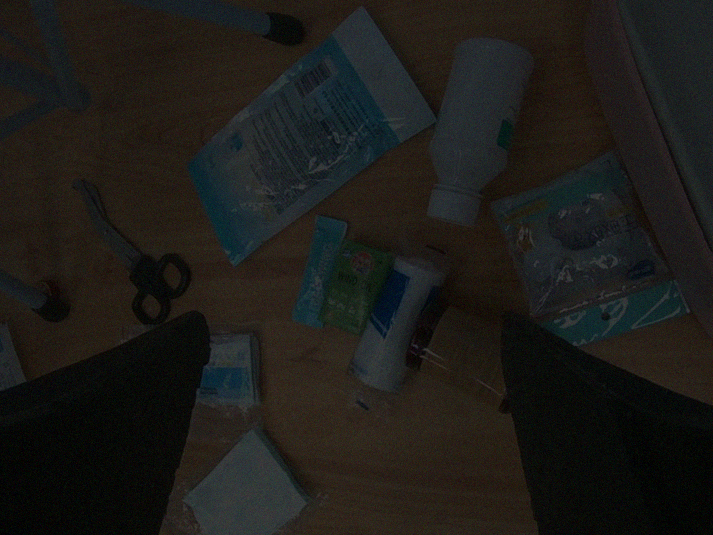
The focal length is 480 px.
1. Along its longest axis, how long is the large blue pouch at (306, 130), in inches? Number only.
7
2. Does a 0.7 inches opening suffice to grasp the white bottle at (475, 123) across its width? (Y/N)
N
